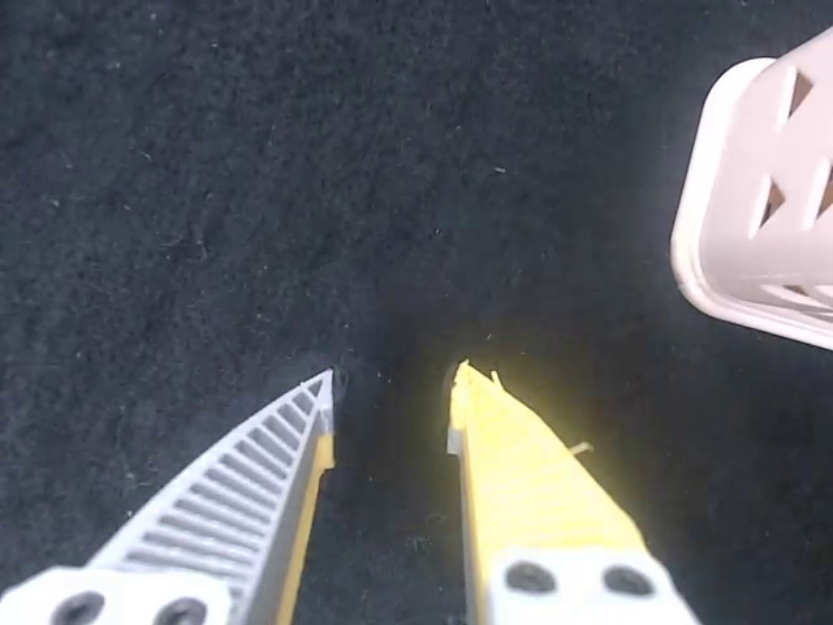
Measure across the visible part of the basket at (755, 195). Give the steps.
Actual size ~ 7.3 cm
Opposite edges: (751, 59), (751, 327)
Apparent size = 327 - 59 = 268 px
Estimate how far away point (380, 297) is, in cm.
15.0
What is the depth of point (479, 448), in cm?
10.7
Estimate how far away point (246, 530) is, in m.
0.086
